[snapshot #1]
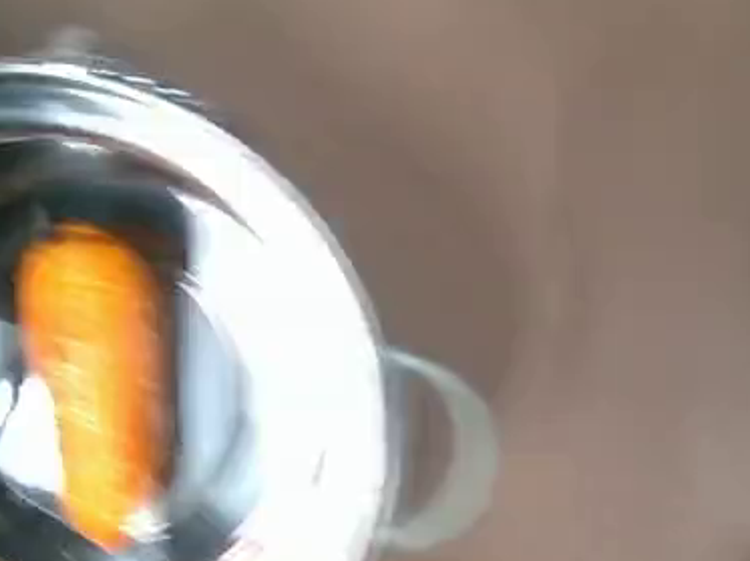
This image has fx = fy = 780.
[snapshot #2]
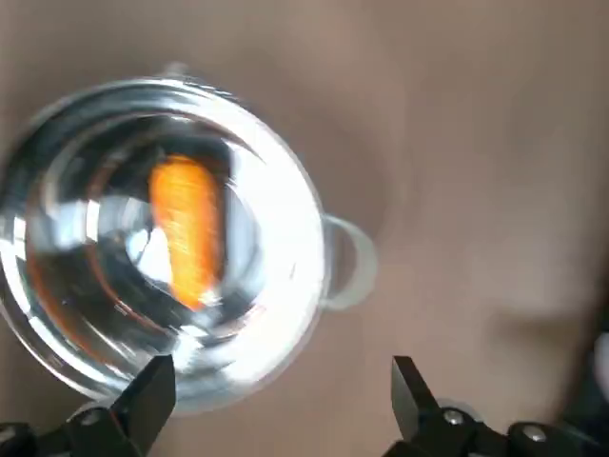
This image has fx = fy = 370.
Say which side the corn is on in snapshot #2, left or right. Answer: left
